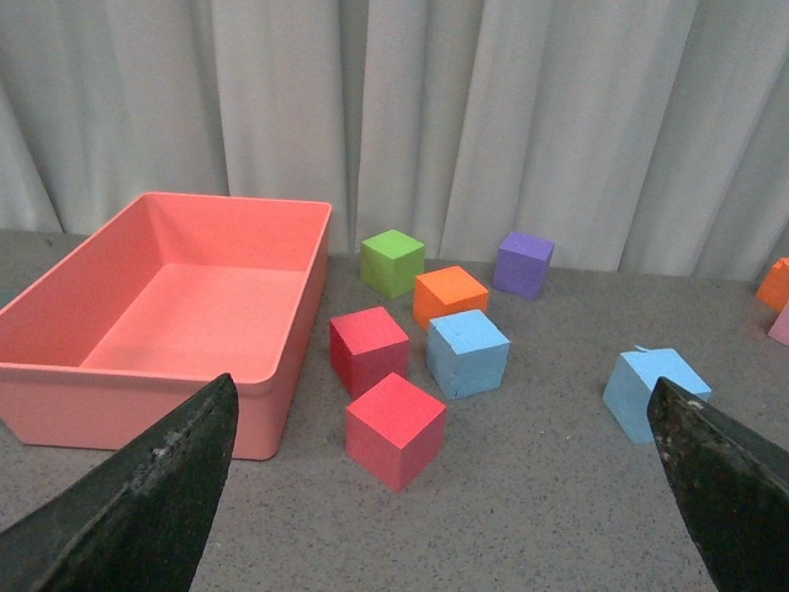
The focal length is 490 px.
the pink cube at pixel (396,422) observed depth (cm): 38.7
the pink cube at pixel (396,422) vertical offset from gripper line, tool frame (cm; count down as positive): 20.7
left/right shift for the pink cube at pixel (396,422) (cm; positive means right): -0.8
